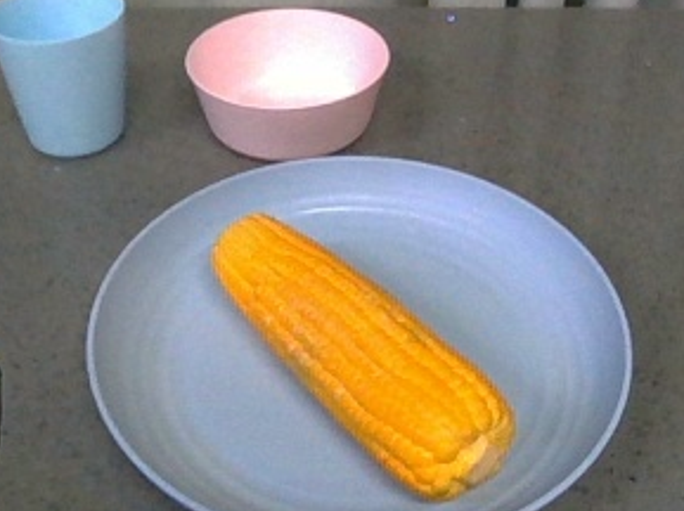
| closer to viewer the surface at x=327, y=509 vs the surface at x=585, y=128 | the surface at x=327, y=509 |
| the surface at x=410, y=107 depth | 582 millimeters |
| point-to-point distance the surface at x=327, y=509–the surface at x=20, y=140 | 313 millimeters |
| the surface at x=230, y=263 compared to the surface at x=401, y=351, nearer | the surface at x=401, y=351 |
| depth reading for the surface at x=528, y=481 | 356 millimeters |
